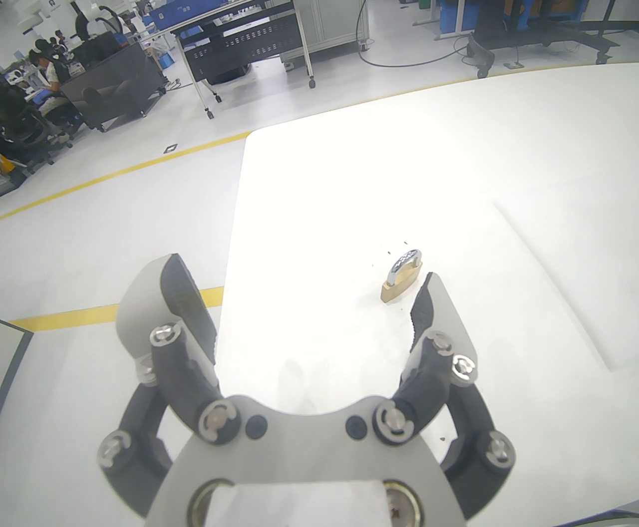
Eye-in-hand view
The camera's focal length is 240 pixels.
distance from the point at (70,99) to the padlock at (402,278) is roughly 170.3 inches
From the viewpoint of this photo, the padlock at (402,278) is 8.6 inches away.
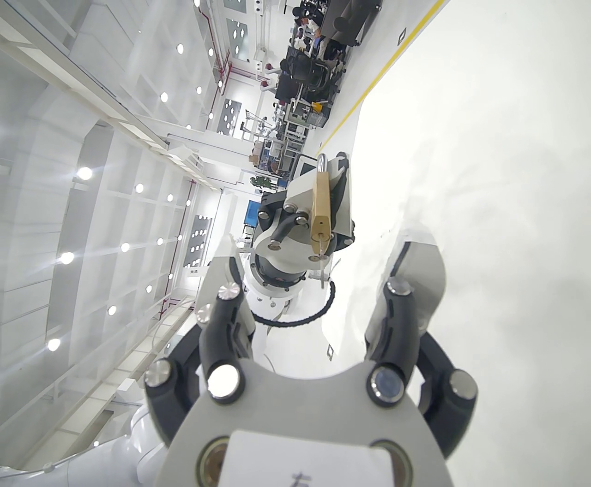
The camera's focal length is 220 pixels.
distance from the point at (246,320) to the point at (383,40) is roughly 130.3 inches
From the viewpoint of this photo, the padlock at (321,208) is 4.9 inches away.
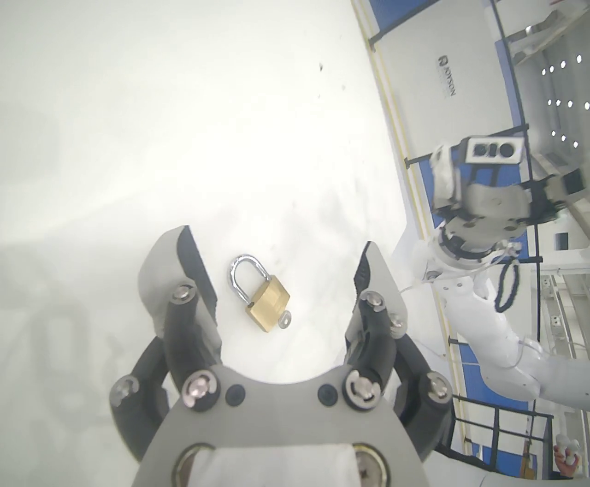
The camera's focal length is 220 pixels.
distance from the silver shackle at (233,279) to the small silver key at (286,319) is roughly 3.3 inches
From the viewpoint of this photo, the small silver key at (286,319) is 9.6 inches away.
